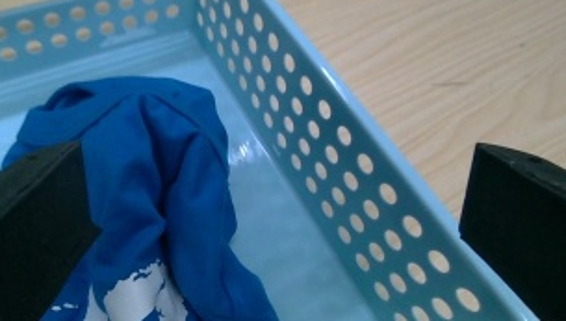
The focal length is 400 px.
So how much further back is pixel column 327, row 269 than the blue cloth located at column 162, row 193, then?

~61 millimeters.

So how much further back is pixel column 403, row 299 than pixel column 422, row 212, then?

~28 millimeters.

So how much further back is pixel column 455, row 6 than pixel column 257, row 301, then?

~199 millimeters.

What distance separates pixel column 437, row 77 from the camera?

~312 millimeters.

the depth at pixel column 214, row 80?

~266 millimeters.

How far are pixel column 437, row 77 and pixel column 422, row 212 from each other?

~187 millimeters.

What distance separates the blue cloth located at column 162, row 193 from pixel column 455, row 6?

~321 millimeters.

